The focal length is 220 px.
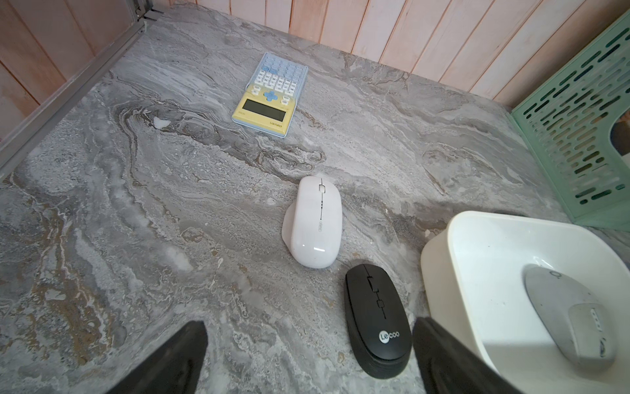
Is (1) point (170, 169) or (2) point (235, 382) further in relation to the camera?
(1) point (170, 169)

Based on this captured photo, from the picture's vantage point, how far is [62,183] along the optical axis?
0.231 meters

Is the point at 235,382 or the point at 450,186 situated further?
the point at 450,186

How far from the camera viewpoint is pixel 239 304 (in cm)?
21.4

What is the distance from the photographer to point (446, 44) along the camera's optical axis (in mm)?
441

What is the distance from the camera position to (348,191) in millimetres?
305

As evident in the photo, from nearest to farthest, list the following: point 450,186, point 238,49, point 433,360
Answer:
point 433,360
point 450,186
point 238,49

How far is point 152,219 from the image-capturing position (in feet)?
0.766

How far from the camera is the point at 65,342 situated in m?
0.176

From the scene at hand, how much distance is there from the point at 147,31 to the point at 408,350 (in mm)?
530

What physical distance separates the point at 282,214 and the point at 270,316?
0.341 feet

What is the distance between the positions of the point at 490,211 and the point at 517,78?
341mm

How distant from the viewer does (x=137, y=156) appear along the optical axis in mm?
263

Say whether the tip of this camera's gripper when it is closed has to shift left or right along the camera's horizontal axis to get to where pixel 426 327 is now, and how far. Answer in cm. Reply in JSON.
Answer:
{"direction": "right", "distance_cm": 4.1}

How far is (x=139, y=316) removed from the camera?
19.4 cm

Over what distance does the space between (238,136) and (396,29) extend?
1.236 feet

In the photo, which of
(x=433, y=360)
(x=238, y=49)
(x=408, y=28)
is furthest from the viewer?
(x=408, y=28)

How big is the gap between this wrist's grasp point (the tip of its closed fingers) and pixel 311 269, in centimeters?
15.2

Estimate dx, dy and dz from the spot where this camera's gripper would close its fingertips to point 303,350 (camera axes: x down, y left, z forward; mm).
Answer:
(81, 6, 113)

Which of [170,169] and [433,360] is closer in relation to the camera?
[433,360]

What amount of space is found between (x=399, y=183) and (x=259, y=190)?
0.205 m

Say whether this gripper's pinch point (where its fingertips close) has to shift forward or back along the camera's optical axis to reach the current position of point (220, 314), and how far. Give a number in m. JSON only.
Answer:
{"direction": "forward", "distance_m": 0.112}

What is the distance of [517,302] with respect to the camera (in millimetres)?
274

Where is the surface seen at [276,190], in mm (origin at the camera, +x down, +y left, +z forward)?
(-13, 43, 281)

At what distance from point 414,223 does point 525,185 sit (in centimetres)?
26.0

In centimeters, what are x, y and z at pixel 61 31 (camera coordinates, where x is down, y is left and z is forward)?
(-23.2, 35.9, 32.0)

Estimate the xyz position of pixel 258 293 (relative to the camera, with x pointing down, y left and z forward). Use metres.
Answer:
(0.087, 0.052, 0.222)
